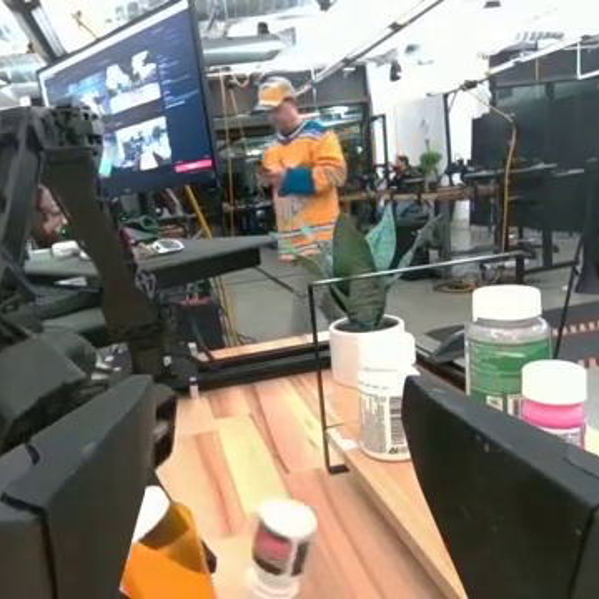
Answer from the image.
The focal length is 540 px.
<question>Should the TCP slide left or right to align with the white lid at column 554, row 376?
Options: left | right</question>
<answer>right</answer>
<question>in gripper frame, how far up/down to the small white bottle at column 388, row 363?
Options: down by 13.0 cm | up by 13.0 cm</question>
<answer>down by 13.0 cm</answer>
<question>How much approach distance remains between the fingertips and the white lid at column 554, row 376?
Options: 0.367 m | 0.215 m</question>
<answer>0.215 m</answer>
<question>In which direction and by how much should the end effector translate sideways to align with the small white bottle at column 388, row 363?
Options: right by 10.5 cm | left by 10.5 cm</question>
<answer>right by 10.5 cm</answer>
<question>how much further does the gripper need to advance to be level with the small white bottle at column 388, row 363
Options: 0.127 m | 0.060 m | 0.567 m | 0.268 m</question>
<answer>0.268 m</answer>
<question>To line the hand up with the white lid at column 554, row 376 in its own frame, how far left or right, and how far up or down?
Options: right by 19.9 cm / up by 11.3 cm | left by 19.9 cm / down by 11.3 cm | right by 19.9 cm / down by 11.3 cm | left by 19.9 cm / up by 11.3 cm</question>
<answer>right by 19.9 cm / down by 11.3 cm</answer>
